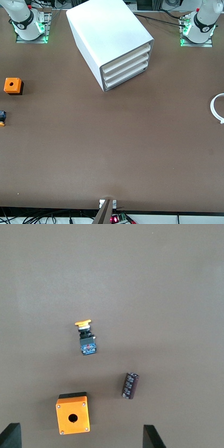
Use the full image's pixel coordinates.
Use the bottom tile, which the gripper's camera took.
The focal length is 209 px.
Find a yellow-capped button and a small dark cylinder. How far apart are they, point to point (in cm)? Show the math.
Yellow-capped button: pixel (85, 337), depth ≈ 48.9 cm
Small dark cylinder: pixel (130, 385), depth ≈ 51.6 cm
Gap across the image ≈ 15.9 cm
Depth gap = 51.6 − 48.9 = 2.7 cm
Distance = √(gap across the image² + depth gap²) = √(15.9² + 2.7²) = 16.1 cm
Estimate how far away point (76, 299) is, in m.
0.495
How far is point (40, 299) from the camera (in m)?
0.491
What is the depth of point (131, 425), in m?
0.564
